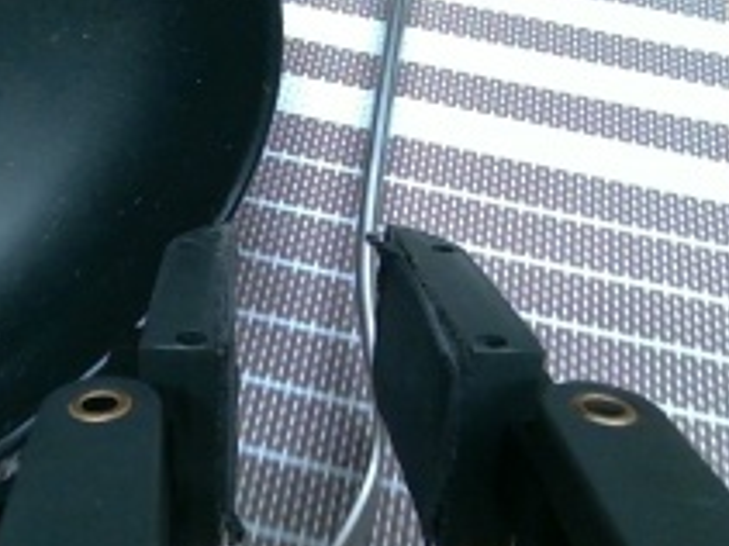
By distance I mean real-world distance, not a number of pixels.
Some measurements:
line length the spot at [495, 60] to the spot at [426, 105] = 2.3cm
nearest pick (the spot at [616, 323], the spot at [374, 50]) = the spot at [616, 323]
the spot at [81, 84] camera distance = 14.9cm
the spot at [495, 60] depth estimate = 18.4cm
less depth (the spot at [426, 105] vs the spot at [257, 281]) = the spot at [257, 281]
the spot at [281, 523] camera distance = 12.6cm
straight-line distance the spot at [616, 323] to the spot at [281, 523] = 7.6cm
